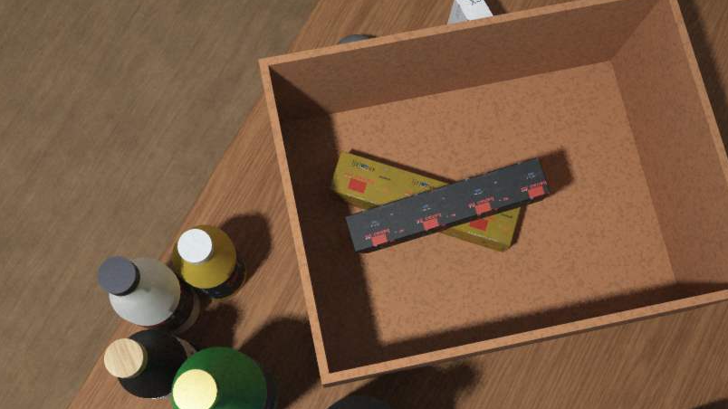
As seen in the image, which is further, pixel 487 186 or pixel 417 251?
pixel 417 251

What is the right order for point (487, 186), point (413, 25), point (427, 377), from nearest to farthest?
point (487, 186) → point (427, 377) → point (413, 25)

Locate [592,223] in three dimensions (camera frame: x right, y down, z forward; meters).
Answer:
(0.250, 0.020, 0.927)

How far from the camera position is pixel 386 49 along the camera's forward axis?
2.627 ft

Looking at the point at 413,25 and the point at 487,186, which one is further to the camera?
the point at 413,25

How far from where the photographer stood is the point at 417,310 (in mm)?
899

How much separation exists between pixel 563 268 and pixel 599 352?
0.096 metres

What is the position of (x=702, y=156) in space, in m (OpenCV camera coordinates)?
(0.320, -0.045, 0.803)

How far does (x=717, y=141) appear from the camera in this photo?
2.546 ft

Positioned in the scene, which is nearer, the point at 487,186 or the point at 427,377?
the point at 487,186

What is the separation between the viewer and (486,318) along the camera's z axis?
89.9cm

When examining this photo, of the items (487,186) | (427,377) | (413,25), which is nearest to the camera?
(487,186)

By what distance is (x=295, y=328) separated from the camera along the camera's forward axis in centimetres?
89.3

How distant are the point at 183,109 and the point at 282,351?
0.960 meters

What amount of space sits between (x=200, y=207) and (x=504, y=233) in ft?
1.074

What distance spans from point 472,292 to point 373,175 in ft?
0.537

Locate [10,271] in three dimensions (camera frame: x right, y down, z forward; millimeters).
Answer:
(-692, 132, 1647)

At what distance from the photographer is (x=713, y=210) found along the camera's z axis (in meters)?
0.801

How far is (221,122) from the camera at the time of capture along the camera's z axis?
173.1cm

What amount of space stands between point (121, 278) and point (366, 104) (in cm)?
37.5

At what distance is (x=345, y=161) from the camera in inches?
35.11

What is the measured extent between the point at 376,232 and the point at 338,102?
0.178 meters

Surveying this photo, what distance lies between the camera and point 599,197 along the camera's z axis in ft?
3.064
